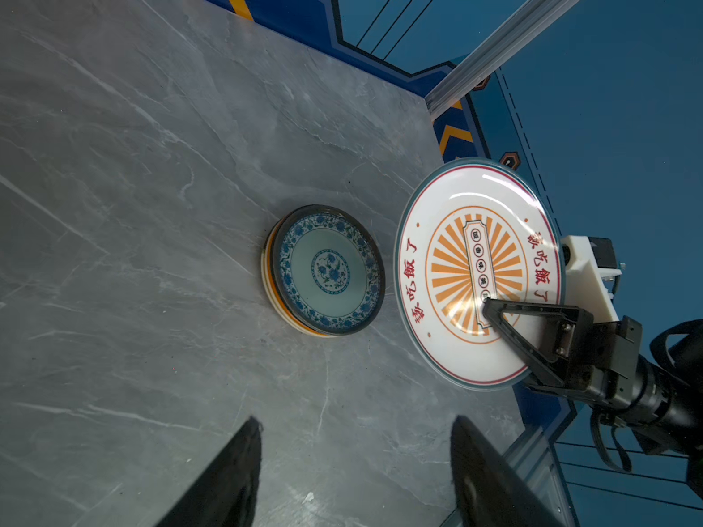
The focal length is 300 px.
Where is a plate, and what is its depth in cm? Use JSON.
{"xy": [477, 241], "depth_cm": 26.6}
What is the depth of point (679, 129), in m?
0.46
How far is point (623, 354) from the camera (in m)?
0.22
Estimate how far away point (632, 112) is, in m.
0.50
